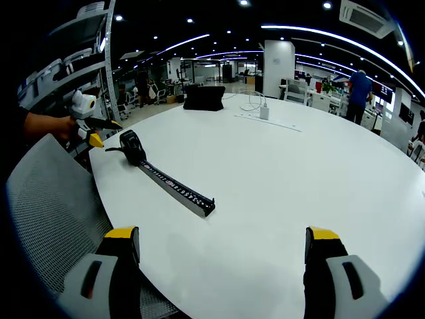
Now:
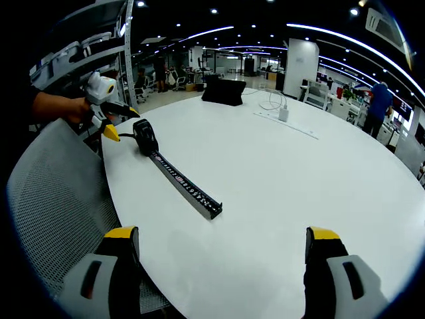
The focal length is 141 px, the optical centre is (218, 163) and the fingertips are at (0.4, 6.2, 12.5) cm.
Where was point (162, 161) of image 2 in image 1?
[151, 169]
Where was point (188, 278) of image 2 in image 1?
[187, 279]
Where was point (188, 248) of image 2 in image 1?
[186, 248]
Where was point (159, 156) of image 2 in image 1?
[147, 164]
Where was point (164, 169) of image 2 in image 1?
[154, 176]
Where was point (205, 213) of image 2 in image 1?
[199, 211]
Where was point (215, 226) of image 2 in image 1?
[210, 223]
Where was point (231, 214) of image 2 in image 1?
[225, 211]
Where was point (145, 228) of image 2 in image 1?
[141, 233]
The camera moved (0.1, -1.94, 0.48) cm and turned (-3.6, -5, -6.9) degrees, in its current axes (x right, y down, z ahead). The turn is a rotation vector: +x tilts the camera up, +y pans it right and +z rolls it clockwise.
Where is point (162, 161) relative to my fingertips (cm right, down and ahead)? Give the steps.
Match in image 1: (151, 169)
Lens distortion: small
With the camera's turn undone = (151, 169) rotated by (3.6, 5, 6.9) degrees = (166, 153)
Shift in y = 153 − 161 = -8 px, too small to triangulate
Depth ≈ 30.7 cm
Right of the camera ≈ -12.8 cm
Down from the camera ≈ -0.3 cm
Offset = (right, down, depth) − fingertips = (-12.8, -0.3, 30.7) − (0.4, 6.2, 12.5) = (-13.2, -6.5, 18.2) cm
Would the fingertips close on that exact spot? no
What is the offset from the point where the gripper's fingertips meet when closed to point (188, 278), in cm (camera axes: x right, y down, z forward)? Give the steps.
Match in image 1: (187, 279)
Lens distortion: too large to triangulate
Depth ≈ 13.5 cm
Right of the camera ≈ -3.9 cm
Down from the camera ≈ 14.9 cm
Offset = (right, down, depth) − fingertips = (-3.9, 14.9, 13.5) − (0.4, 6.2, 12.5) = (-4.3, 8.7, 1.0) cm
Would the fingertips close on that exact spot? no
